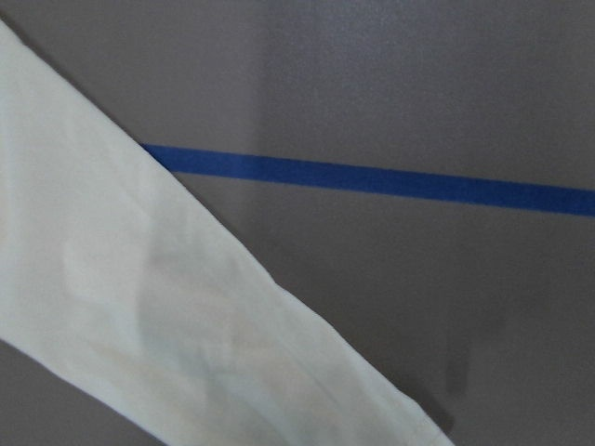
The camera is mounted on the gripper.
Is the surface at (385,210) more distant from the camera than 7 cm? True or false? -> true
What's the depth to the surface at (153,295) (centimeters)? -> The camera is 17.0 cm from the surface at (153,295).
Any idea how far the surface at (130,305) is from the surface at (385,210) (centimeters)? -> I get 10.8 cm.
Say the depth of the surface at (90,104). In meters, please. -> It's 0.175 m away.
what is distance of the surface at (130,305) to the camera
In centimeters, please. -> The camera is 17.1 cm from the surface at (130,305).
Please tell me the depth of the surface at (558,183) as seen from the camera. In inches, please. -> Around 6.5 in.
